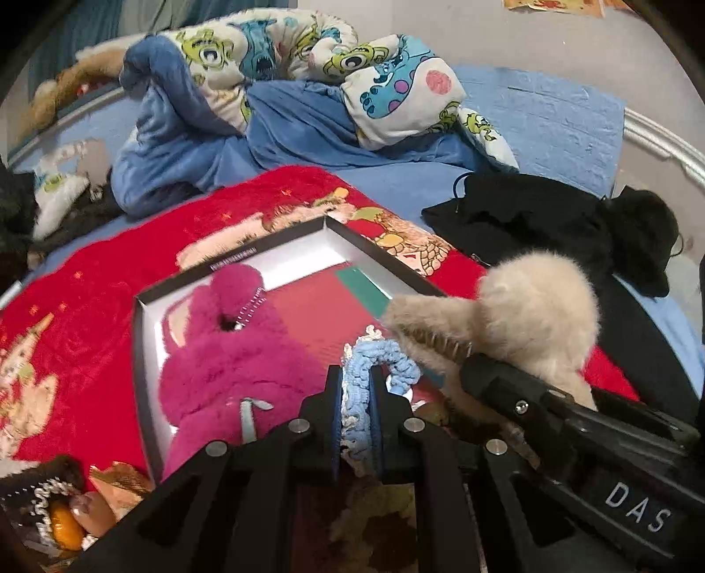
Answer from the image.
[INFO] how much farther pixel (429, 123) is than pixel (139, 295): 0.423 m
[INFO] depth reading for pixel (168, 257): 0.321 m
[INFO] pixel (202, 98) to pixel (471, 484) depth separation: 0.363 m
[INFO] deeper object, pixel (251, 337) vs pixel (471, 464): pixel (251, 337)
